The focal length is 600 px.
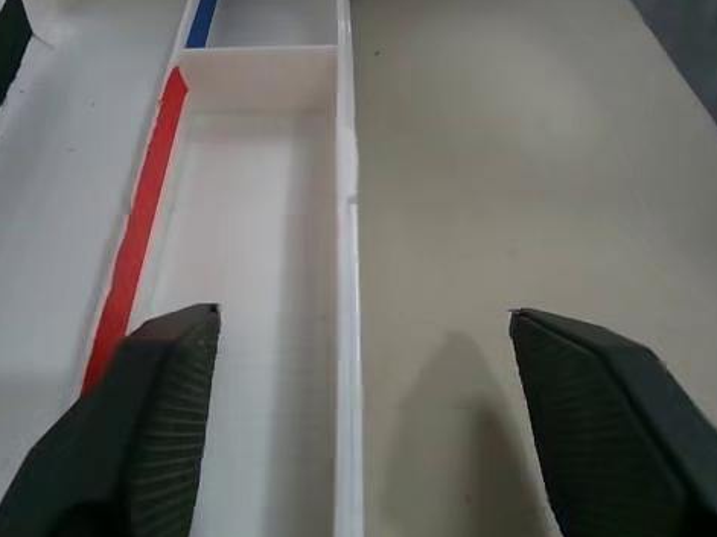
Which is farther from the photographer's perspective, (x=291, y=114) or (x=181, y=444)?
(x=291, y=114)

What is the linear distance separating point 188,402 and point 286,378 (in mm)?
28

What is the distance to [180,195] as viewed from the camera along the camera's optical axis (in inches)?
5.14

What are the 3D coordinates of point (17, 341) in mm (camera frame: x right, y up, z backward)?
(-63, -13, -106)

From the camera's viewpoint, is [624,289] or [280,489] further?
[624,289]

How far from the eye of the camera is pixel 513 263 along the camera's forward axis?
127mm

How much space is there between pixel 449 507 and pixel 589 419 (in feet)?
0.10

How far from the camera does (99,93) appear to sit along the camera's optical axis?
148mm

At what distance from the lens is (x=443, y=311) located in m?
0.12

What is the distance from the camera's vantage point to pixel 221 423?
10.0 centimetres

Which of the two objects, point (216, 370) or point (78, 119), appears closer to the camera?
point (216, 370)

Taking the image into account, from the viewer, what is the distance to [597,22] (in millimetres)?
193

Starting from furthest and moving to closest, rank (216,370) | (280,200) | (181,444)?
(280,200)
(216,370)
(181,444)

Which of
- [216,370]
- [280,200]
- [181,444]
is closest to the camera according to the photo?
[181,444]

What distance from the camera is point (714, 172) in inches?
5.96

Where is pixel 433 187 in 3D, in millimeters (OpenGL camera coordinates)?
(17, 18, -139)

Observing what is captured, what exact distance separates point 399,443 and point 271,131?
81 millimetres

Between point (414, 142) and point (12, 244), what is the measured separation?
0.304ft

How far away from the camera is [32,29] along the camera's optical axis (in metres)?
0.16

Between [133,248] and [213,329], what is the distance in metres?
0.03

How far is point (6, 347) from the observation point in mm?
105

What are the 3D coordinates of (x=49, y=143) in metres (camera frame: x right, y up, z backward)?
(-0.072, 0.029, -0.137)

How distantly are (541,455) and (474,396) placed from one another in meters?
0.02
